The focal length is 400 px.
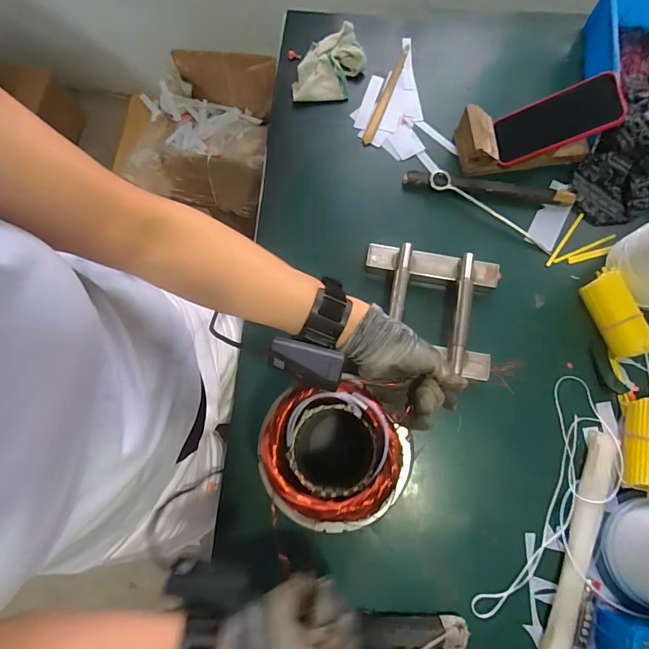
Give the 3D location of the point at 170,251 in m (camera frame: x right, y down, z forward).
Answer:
(-0.125, -0.059, 0.325)

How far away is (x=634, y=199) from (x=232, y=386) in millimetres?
685

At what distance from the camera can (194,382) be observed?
43.1 cm

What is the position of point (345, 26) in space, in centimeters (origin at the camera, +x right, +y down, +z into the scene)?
(3.5, -50.7, 68.4)

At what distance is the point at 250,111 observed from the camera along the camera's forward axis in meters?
1.196

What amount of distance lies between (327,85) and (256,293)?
485 millimetres

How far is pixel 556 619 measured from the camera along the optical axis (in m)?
0.498

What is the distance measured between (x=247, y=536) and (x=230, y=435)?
0.437 feet

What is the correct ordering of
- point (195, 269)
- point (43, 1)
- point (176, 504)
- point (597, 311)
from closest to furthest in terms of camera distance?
point (195, 269), point (176, 504), point (597, 311), point (43, 1)

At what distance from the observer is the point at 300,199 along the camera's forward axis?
27.51 inches

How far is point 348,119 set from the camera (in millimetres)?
674

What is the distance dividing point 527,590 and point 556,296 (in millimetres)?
407

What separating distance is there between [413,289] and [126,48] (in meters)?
1.259

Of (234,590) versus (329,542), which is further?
(329,542)

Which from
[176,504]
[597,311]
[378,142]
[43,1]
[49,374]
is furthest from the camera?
[43,1]

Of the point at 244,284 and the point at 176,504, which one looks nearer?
the point at 244,284

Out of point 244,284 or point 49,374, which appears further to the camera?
point 244,284

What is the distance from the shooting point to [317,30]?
2.299ft

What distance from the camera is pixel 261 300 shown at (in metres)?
0.368

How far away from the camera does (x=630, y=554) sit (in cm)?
50.5

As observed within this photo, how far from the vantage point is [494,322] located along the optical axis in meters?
0.602

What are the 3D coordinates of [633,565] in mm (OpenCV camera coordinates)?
(384, 299, 499)

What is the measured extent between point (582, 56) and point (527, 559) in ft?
2.662
